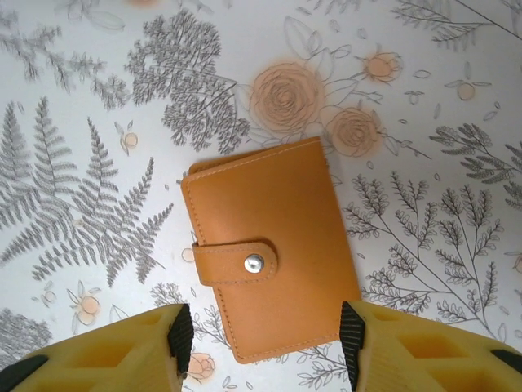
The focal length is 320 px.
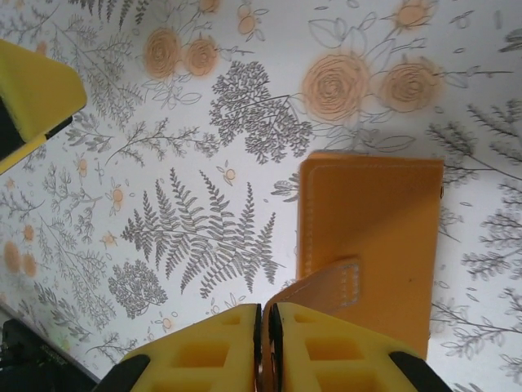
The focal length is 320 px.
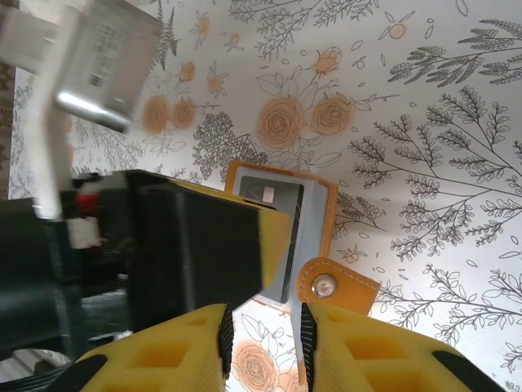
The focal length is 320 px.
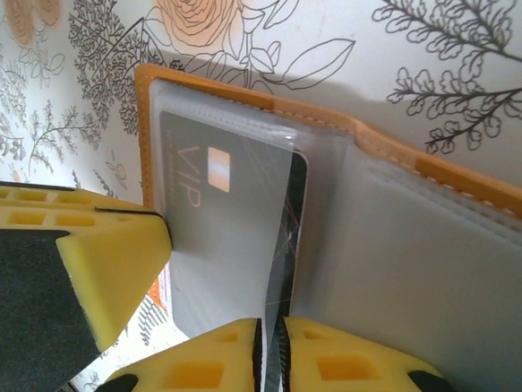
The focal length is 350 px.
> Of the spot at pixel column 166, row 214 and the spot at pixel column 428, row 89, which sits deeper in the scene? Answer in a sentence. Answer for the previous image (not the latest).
In terms of distance to the camera, between the spot at pixel column 166, row 214 and the spot at pixel column 428, row 89 the larger belongs to the spot at pixel column 428, row 89.
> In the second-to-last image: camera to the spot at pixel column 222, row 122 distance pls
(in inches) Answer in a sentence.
The camera sees the spot at pixel column 222, row 122 at a depth of 10.8 in.
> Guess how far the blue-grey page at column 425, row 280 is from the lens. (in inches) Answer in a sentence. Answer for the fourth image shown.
The depth of the blue-grey page at column 425, row 280 is 2.7 in.
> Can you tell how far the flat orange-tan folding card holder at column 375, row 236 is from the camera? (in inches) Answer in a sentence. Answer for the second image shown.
The distance between the lens and the flat orange-tan folding card holder at column 375, row 236 is 5.8 in.
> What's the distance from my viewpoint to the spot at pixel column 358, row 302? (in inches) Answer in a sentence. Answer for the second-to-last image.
In camera coordinates, the spot at pixel column 358, row 302 has a depth of 6.0 in.
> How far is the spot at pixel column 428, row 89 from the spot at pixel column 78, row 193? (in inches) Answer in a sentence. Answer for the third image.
The segment joining the spot at pixel column 428, row 89 and the spot at pixel column 78, row 193 has a length of 7.6 in.
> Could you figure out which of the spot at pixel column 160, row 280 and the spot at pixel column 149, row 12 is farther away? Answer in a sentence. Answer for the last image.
Of the spot at pixel column 160, row 280 and the spot at pixel column 149, row 12, the one farther from the camera is the spot at pixel column 160, row 280.
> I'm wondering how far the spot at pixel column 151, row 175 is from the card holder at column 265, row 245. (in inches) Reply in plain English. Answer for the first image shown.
Straight-line distance, the card holder at column 265, row 245 to the spot at pixel column 151, row 175: 3.0 in.
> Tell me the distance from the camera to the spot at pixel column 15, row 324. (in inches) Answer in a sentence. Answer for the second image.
The estimated depth of the spot at pixel column 15, row 324 from the camera is 15.5 in.
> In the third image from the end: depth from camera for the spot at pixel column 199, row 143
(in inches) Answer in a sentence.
Seen from the camera, the spot at pixel column 199, row 143 lies at a depth of 9.5 in.
